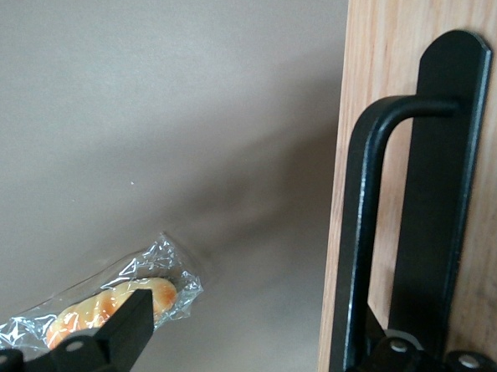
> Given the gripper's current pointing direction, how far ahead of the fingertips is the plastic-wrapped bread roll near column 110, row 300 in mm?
147 mm.
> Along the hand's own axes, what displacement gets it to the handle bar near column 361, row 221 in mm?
Right: 39 mm, up: 49 mm, back: 60 mm.
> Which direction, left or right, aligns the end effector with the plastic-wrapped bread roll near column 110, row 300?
Left.
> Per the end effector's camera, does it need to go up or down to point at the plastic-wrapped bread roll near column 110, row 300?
Down.
